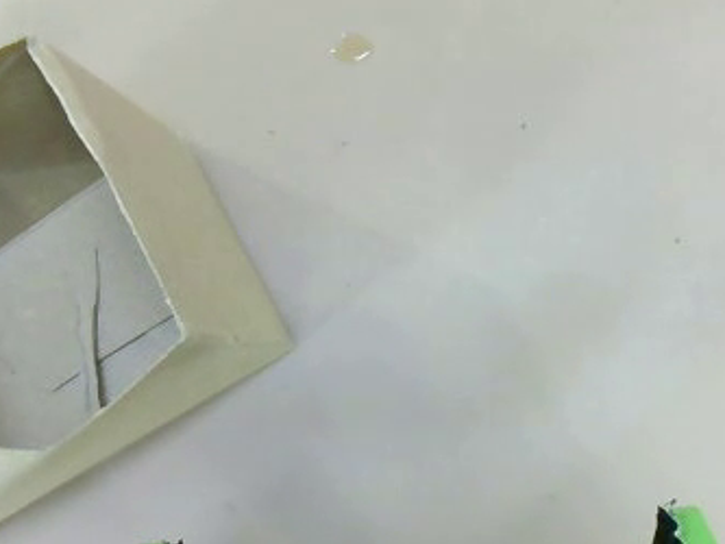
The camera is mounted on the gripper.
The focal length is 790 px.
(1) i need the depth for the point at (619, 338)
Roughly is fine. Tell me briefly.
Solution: Around 9 in.
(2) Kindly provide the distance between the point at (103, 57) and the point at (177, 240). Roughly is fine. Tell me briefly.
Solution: Roughly 5 in.
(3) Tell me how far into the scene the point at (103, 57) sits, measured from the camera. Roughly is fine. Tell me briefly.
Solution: That's 11 in.
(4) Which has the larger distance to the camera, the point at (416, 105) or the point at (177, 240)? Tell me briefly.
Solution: That's the point at (416, 105).
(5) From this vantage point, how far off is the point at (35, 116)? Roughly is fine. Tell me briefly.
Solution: About 8 in from the camera.
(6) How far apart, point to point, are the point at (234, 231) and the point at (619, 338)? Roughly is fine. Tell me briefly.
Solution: Around 5 in, point to point.
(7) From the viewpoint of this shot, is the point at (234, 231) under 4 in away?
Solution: no
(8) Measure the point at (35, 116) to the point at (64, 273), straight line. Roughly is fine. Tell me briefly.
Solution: Looks like 3 in.
